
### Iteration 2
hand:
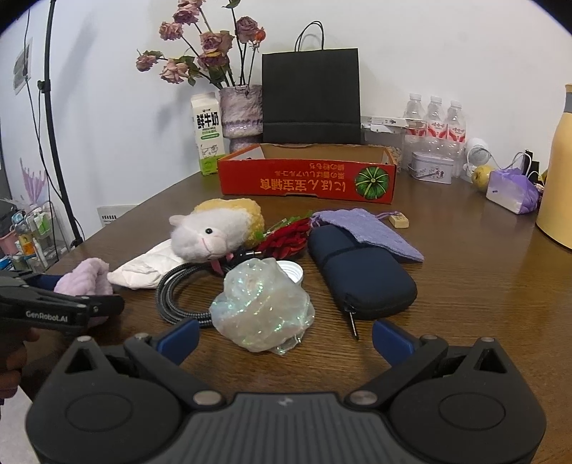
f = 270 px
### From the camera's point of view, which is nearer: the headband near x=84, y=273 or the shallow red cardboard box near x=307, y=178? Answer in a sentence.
For the headband near x=84, y=273 versus the shallow red cardboard box near x=307, y=178, closer to the camera is the headband.

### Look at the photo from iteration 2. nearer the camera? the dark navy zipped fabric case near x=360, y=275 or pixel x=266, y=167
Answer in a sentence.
From the camera's viewpoint, the closer of the dark navy zipped fabric case near x=360, y=275 and pixel x=266, y=167 is the dark navy zipped fabric case near x=360, y=275.


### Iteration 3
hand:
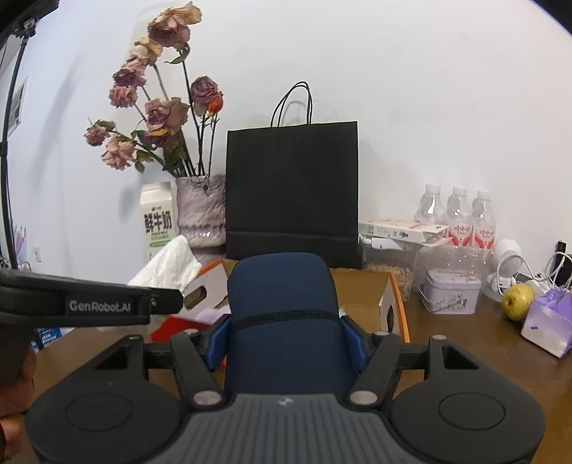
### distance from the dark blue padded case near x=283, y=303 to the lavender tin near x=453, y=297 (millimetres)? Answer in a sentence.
A string stretched from the dark blue padded case near x=283, y=303 to the lavender tin near x=453, y=297 would measure 403 mm.

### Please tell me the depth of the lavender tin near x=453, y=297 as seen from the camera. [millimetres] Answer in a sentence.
The camera sees the lavender tin near x=453, y=297 at a depth of 397 mm.

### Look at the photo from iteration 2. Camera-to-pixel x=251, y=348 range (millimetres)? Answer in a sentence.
In camera coordinates, pixel x=251, y=348 has a depth of 171 mm.


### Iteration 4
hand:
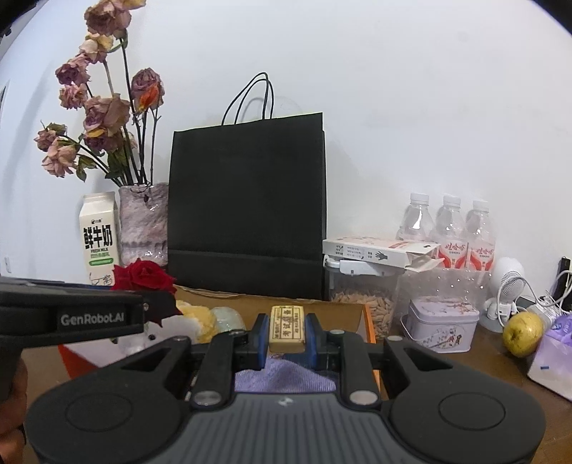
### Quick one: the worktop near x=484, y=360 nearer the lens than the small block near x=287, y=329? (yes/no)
no

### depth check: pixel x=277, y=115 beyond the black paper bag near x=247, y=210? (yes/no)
yes

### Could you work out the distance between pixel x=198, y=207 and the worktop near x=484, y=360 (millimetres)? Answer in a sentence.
Taking depth into account, pixel x=198, y=207 and the worktop near x=484, y=360 are 487 mm apart.

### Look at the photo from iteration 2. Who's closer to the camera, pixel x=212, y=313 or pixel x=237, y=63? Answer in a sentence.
Comparing pixel x=212, y=313 and pixel x=237, y=63, the smaller distance from the camera belongs to pixel x=212, y=313.

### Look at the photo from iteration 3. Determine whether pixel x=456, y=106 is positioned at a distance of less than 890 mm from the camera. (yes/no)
yes

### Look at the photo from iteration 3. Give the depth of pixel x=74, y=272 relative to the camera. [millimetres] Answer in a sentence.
The z-distance from the camera to pixel x=74, y=272 is 895 mm.

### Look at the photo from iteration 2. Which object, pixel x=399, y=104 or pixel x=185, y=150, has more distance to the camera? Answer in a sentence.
Of the pair pixel x=399, y=104 and pixel x=185, y=150, the one farther out is pixel x=185, y=150.

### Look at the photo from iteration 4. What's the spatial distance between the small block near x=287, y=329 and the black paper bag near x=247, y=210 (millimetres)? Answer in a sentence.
The 3D distance between the small block near x=287, y=329 and the black paper bag near x=247, y=210 comes to 269 mm.

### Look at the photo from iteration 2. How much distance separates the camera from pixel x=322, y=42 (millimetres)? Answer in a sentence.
Pixel x=322, y=42 lies at roughly 547 mm from the camera.

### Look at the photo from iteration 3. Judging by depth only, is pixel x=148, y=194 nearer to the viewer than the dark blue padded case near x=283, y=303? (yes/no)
no

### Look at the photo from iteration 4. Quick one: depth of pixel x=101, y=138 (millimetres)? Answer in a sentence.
As far as I can tell, pixel x=101, y=138 is 305 mm from the camera.

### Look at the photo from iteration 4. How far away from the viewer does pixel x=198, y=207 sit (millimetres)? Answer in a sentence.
The distance between the lens and pixel x=198, y=207 is 385 mm.

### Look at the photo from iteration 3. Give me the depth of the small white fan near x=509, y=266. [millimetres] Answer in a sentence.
As far as I can tell, the small white fan near x=509, y=266 is 409 mm from the camera.

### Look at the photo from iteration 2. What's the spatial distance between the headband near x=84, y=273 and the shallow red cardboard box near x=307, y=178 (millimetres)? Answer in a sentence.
The estimated distance from the shallow red cardboard box near x=307, y=178 to the headband near x=84, y=273 is 367 mm.

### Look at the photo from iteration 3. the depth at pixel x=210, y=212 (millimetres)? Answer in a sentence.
Seen from the camera, pixel x=210, y=212 lies at a depth of 507 mm.

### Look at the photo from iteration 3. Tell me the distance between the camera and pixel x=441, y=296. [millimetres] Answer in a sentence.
From the lens, pixel x=441, y=296 is about 405 mm away.

